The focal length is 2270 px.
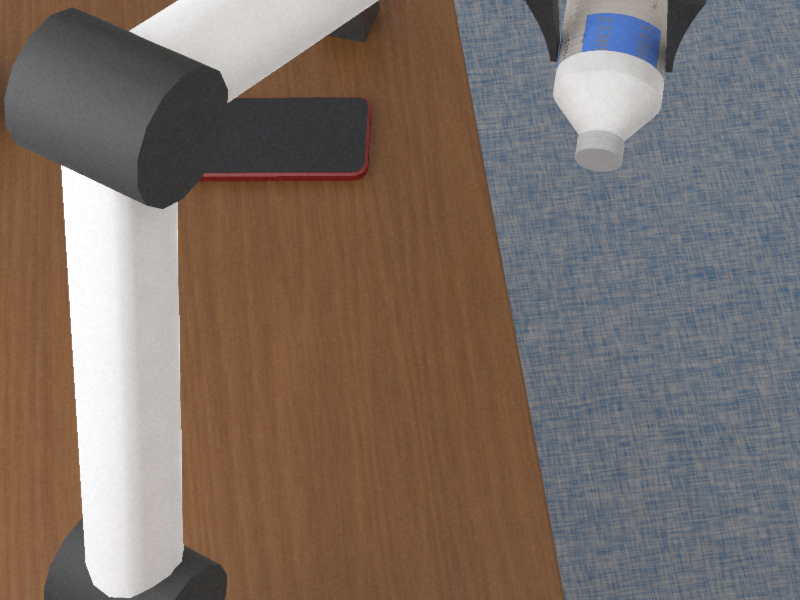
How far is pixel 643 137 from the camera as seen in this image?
2.573m

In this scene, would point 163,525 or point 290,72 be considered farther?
point 290,72

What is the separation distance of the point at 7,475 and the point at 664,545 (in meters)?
0.978

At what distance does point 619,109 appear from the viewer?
1421 mm

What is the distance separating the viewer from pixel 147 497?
3.548 ft

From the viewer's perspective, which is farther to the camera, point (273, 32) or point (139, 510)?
point (139, 510)

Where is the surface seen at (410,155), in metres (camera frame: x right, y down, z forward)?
(0.007, -0.099, 1.552)

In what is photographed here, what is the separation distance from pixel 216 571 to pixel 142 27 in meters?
0.316

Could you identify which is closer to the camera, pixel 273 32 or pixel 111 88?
pixel 111 88

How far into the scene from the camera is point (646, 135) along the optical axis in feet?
8.448

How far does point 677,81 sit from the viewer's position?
2.627m

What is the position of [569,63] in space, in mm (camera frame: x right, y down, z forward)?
(107, -149, 1433)

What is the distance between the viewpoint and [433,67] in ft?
5.266

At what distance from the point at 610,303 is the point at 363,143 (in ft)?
3.000

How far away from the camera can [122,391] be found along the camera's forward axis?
1.031m

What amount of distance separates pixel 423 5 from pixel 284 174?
0.635 feet

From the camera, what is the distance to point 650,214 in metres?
2.500
